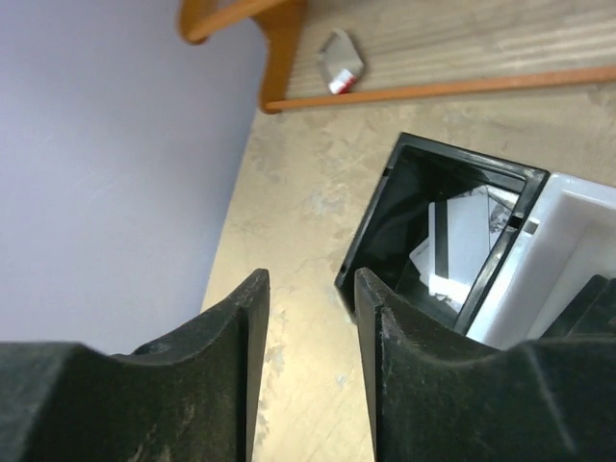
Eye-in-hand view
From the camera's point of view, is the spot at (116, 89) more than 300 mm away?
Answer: yep
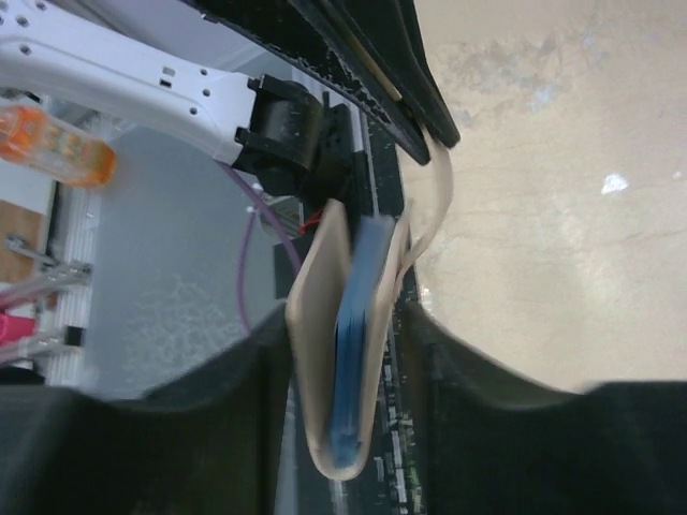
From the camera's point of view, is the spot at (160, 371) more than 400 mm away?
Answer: yep
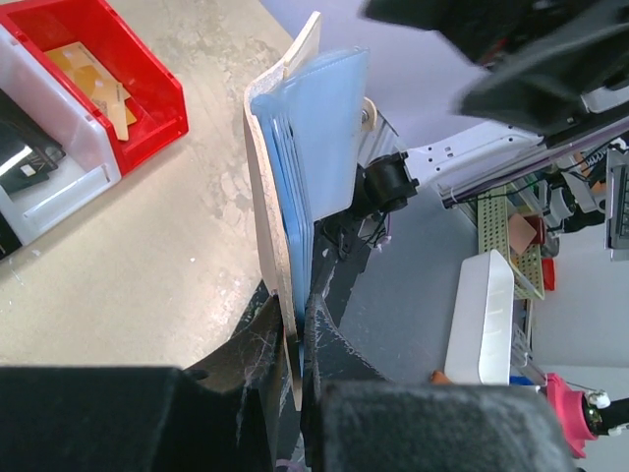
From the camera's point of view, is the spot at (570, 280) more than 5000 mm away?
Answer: nope
